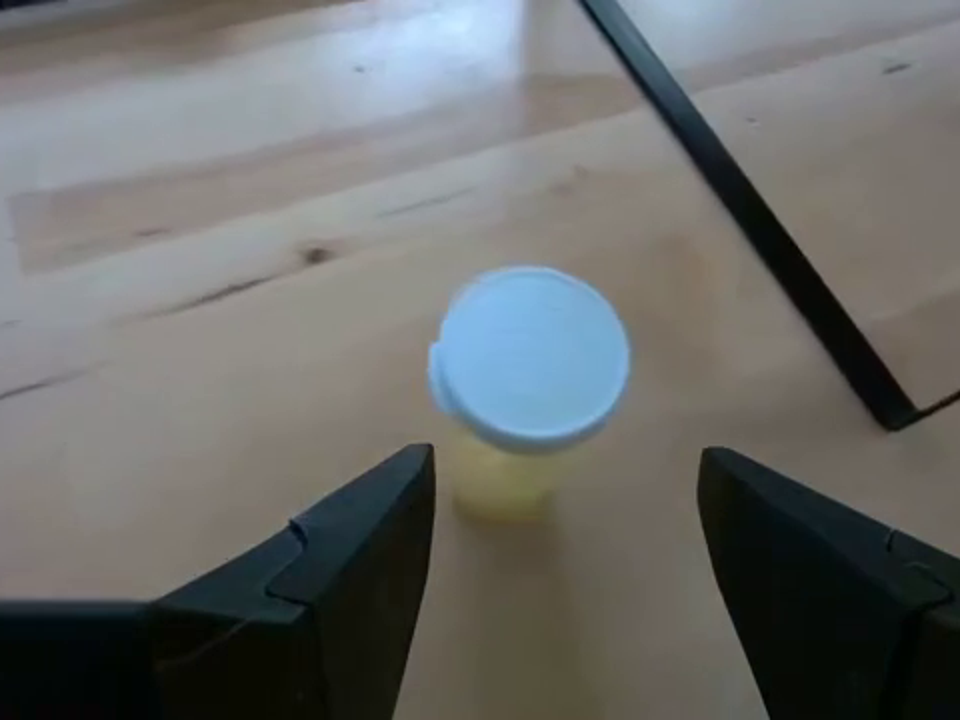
**Question:** The white cap located at (531, 357) within 2 inches of the fingers' ends?
[A] Yes [B] No
**Answer:** [A]

